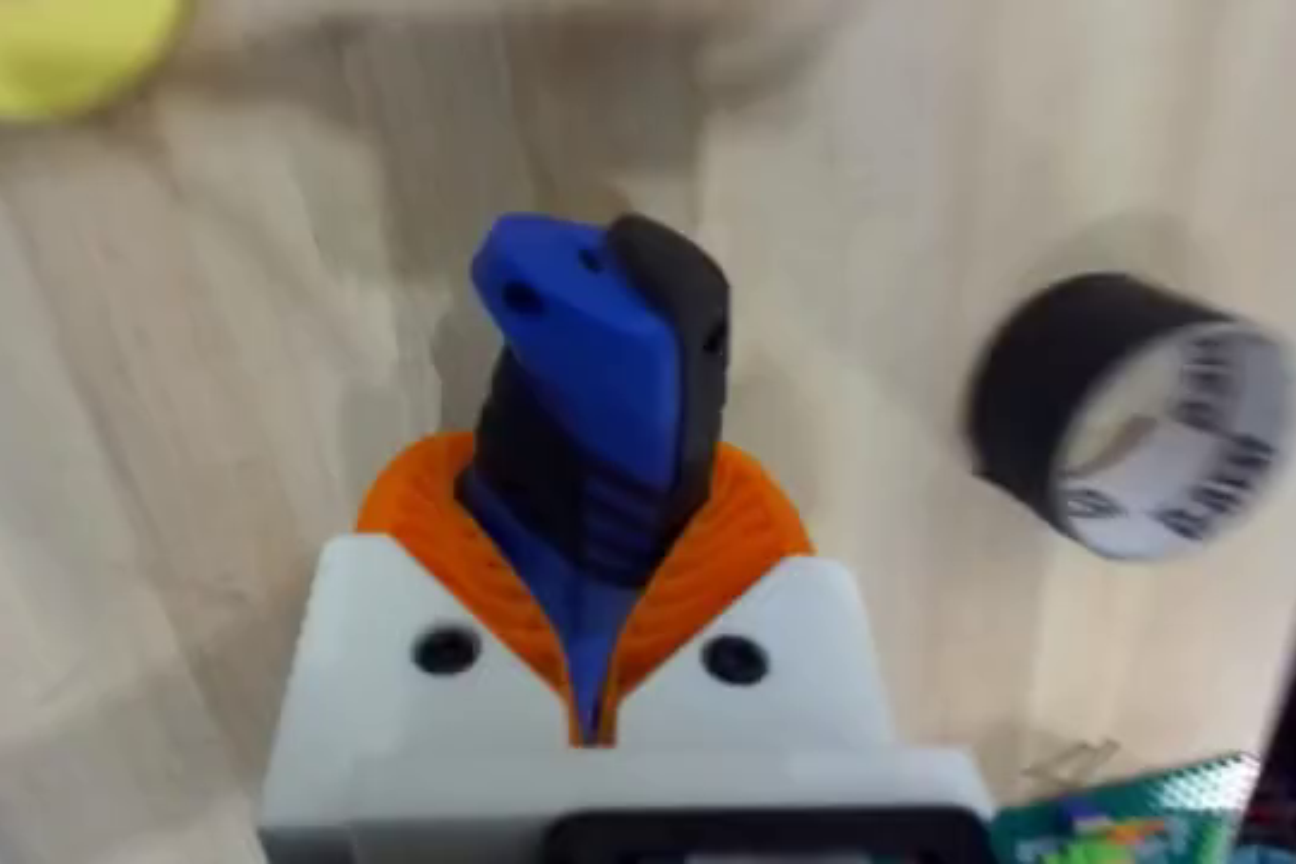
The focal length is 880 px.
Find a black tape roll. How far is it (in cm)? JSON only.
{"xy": [1138, 445], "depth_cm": 30.7}
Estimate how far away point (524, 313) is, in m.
0.157
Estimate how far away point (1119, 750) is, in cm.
40.6
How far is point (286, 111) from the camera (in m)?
0.231
